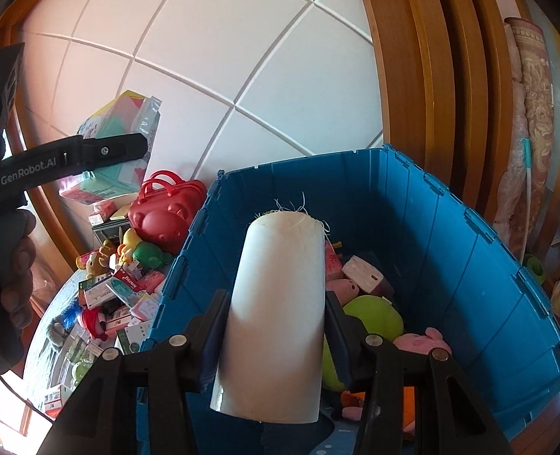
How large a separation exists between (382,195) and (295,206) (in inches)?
8.29

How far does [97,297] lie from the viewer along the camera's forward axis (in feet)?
1.655

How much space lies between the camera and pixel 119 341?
0.415 m

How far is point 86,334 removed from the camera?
0.514 m

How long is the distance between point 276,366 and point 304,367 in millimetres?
12

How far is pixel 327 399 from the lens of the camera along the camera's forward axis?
0.307 meters

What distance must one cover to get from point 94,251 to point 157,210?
1.630ft

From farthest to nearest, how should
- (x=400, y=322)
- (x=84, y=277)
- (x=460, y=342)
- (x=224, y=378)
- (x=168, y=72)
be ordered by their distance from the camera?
1. (x=84, y=277)
2. (x=168, y=72)
3. (x=400, y=322)
4. (x=460, y=342)
5. (x=224, y=378)

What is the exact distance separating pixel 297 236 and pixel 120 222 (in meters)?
0.878

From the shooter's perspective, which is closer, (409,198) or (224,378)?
(224,378)

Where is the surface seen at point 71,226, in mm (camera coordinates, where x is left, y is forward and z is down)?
(1110, 882, -22)

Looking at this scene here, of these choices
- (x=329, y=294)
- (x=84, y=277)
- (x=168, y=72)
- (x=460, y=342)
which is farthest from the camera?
(x=84, y=277)

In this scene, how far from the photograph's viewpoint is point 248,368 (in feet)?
0.252

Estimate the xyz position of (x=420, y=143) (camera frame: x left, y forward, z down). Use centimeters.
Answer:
(-39.7, 54.2, -24.0)

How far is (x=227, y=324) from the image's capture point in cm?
9.5

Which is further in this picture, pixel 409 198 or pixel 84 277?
pixel 84 277

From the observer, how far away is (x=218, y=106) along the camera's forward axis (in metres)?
0.625

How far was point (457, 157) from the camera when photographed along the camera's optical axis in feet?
1.731

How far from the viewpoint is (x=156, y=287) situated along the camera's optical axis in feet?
1.977

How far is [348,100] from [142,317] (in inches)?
32.62

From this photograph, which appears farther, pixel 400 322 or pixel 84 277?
pixel 84 277

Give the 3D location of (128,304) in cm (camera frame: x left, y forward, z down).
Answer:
(40.7, 51.1, 20.4)

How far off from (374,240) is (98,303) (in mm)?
803
